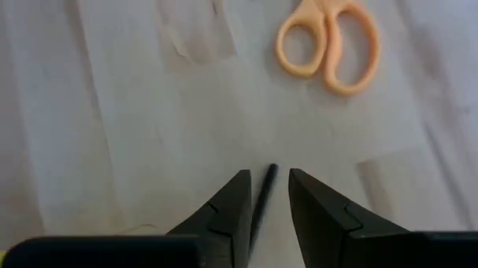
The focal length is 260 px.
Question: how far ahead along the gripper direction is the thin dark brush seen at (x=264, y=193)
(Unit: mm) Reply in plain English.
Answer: In the gripper's forward direction, the gap from the tips to the thin dark brush seen at (x=264, y=193) measures 24 millimeters.

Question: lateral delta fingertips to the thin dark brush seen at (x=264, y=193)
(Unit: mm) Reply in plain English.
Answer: Compared with the fingertips, the thin dark brush seen at (x=264, y=193) sits off to the side by 3 millimeters to the left.

